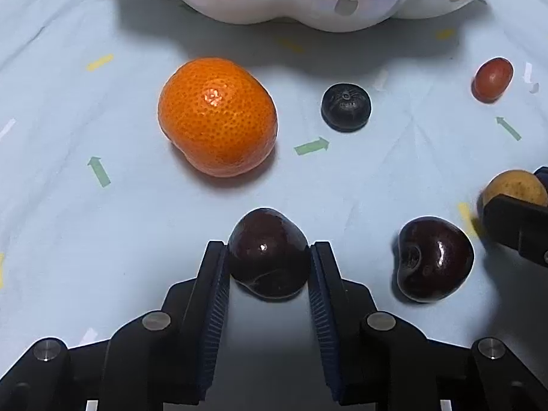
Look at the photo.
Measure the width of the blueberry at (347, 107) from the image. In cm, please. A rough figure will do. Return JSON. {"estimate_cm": 2}
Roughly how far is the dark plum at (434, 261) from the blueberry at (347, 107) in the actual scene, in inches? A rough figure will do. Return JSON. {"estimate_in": 3}
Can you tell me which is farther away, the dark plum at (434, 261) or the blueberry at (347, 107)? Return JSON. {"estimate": "blueberry"}
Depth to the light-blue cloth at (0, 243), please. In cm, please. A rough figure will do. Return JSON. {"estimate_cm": 13}
